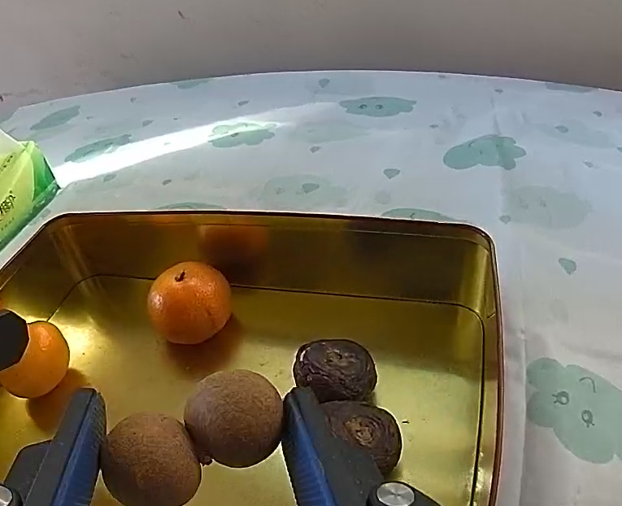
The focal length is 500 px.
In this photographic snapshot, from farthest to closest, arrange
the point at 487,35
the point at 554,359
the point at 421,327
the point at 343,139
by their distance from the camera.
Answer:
1. the point at 487,35
2. the point at 343,139
3. the point at 421,327
4. the point at 554,359

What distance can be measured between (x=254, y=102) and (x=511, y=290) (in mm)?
322

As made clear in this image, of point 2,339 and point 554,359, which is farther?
point 554,359

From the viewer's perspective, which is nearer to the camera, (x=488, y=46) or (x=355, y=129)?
(x=355, y=129)

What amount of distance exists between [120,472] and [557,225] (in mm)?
271

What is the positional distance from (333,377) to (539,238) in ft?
0.520

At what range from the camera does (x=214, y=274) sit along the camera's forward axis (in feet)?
0.768

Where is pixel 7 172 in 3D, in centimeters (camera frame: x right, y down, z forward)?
(-23.3, -6.7, 33.5)

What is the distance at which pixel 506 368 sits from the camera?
0.671 ft

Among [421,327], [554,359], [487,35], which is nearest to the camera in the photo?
[554,359]

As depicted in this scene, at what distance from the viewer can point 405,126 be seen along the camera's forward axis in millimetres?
395

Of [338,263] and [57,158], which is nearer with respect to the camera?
[338,263]

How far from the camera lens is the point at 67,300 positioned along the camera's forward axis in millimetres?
274

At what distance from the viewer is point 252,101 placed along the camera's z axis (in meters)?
0.475

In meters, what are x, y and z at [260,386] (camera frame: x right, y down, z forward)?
(-0.011, 0.031, 0.114)

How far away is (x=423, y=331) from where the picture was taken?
229mm

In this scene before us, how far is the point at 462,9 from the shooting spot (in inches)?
20.36

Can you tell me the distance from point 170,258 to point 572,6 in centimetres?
51.3

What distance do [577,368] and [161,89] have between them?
1.683 ft

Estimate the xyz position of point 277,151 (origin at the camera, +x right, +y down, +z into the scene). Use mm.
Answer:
(-24, -79, 386)

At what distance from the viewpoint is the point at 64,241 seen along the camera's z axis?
0.267 metres

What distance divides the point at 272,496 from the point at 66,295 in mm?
181

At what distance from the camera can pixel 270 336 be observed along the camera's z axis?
23.8 cm
